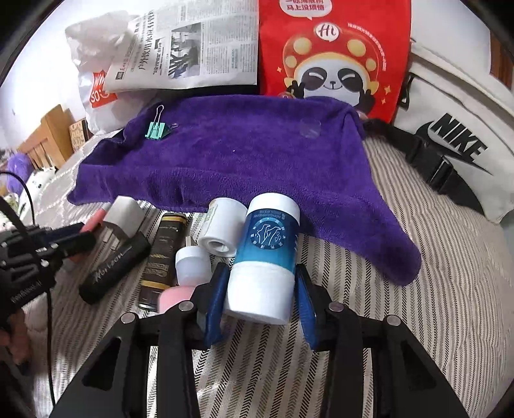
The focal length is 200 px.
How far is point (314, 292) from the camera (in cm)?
8.6
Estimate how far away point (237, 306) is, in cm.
8.6
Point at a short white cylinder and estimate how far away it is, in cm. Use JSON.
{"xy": [220, 232], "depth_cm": 11.8}
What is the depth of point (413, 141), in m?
0.201
